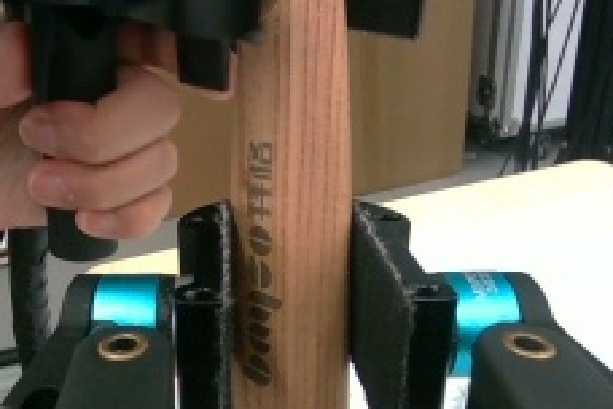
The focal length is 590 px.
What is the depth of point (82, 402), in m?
0.060
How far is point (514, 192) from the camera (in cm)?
62.3
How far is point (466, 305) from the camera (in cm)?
8.0
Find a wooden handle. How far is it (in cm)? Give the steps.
Location: (291, 178)
Endpoints: (237, 231), (348, 231)
Span in the image = 348 - 237 = 111 px
Physical span ~ 1.8 cm
Distance from the camera = focal length * physical span / span in the image = 590 * 1.8 / 111 = 9.6 cm
